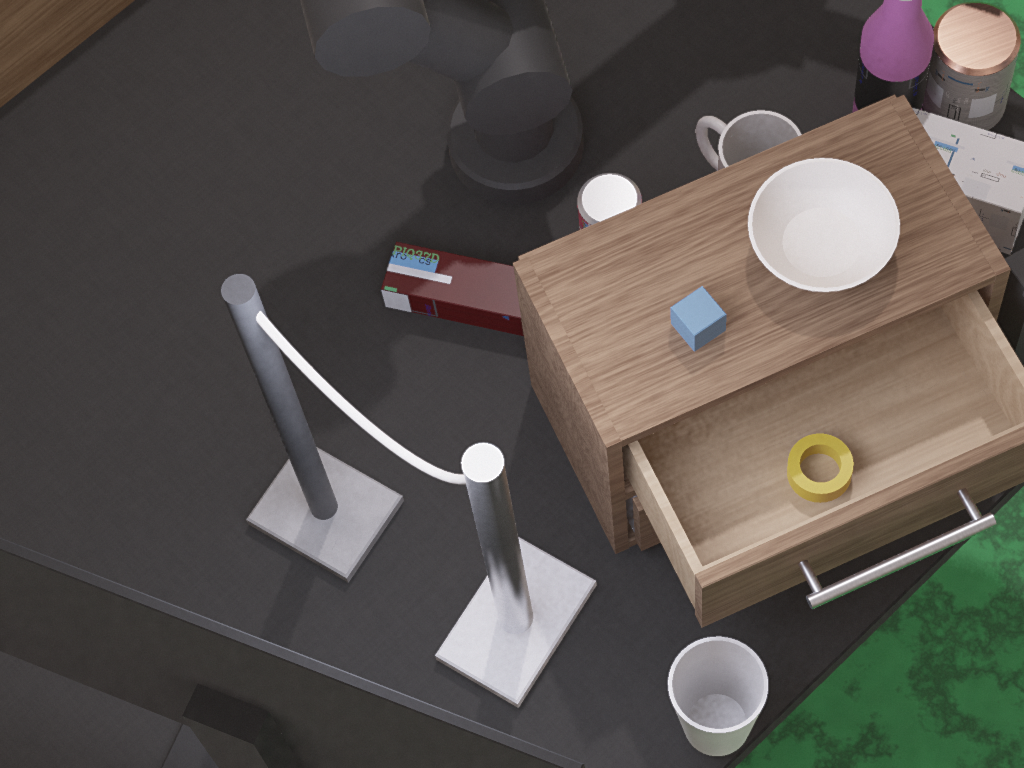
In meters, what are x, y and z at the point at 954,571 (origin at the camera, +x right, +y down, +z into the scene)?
(0.487, 0.206, 2.586)

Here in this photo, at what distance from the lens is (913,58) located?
1953mm

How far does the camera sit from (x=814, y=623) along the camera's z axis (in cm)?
190.9

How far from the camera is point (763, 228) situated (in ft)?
5.849

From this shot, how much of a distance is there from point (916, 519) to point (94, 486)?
69.9cm

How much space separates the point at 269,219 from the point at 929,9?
1.116m

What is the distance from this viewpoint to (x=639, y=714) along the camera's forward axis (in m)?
1.888

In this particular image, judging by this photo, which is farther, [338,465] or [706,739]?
[338,465]

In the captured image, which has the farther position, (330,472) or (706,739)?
(330,472)

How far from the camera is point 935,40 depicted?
2.001 m

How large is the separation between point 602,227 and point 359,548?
0.350 m

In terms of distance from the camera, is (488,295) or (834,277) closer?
(834,277)

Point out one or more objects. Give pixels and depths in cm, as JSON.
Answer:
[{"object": "can", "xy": [972, 64], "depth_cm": 198.6}, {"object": "block", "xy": [698, 318], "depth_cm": 174.2}]

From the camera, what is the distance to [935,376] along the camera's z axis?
1.857m

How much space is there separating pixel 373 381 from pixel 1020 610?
0.897 metres

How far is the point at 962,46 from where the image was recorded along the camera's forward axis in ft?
6.542

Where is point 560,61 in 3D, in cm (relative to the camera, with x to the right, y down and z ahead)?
(4.0, -26.6, 193.8)

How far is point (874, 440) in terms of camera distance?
1.838 metres
